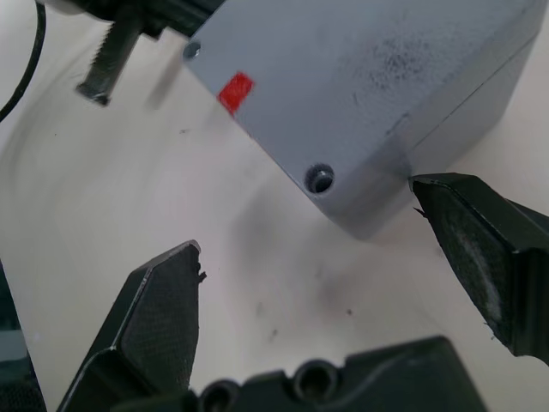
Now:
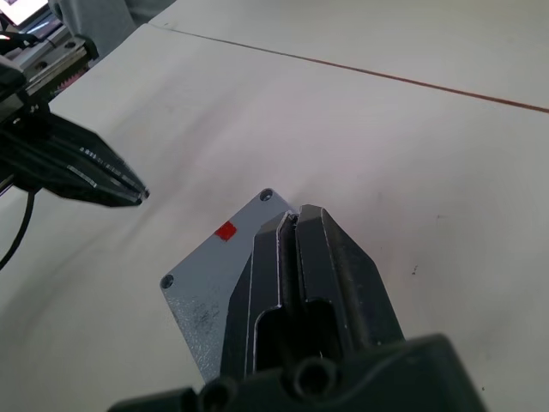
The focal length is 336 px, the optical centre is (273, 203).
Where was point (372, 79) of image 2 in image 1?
out of view
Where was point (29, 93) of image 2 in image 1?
out of view
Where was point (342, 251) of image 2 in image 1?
on the gripper
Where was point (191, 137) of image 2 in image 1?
out of view
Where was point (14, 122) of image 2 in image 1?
out of view
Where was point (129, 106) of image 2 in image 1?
out of view
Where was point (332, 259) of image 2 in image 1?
on the gripper
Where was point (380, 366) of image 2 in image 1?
on the gripper
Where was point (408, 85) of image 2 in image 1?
out of view
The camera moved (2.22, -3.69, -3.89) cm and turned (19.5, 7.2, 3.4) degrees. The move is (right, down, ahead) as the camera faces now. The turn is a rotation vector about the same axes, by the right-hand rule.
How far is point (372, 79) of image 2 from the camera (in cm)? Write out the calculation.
Match in image 1: out of view, so can't triangulate
Estimated depth ≈ 29.2 cm
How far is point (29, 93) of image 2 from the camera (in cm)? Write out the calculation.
Match in image 1: out of view, so can't triangulate
Estimated depth ≈ 15.3 cm
